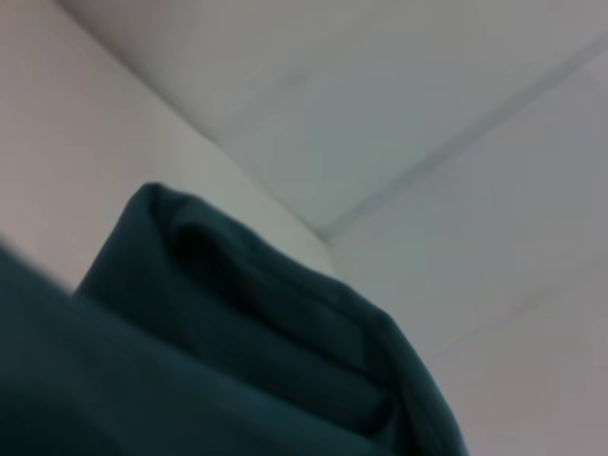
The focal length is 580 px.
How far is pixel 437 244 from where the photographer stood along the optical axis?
1060mm

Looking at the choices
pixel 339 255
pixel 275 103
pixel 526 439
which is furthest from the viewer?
pixel 339 255

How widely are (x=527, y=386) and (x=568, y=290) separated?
0.161 m

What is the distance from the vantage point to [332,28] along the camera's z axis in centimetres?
91.0

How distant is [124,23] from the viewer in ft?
2.651

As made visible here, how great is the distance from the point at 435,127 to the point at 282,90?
1.082ft

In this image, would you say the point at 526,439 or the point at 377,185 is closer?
the point at 526,439

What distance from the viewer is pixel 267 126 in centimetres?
100.4

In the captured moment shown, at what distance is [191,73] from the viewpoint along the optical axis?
889mm

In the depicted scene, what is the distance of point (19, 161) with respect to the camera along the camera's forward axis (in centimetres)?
48.6

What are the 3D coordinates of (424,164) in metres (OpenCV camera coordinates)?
(0.250, -0.133, 1.148)

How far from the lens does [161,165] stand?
748 mm

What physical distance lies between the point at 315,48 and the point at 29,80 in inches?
18.60

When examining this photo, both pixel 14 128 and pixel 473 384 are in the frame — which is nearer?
pixel 14 128

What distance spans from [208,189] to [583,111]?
26.11 inches

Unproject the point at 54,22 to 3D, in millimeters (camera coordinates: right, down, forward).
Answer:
(-306, -264, 735)

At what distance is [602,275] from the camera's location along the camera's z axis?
0.881 meters

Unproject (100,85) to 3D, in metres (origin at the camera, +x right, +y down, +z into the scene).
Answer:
(-0.249, -0.184, 0.736)

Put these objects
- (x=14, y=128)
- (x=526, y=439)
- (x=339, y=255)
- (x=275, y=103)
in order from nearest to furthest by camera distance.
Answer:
(x=14, y=128) < (x=526, y=439) < (x=275, y=103) < (x=339, y=255)

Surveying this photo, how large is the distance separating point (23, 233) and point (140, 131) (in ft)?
1.140

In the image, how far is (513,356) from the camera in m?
0.895

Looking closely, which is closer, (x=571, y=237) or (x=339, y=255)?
(x=571, y=237)

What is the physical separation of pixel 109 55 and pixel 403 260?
2.011ft
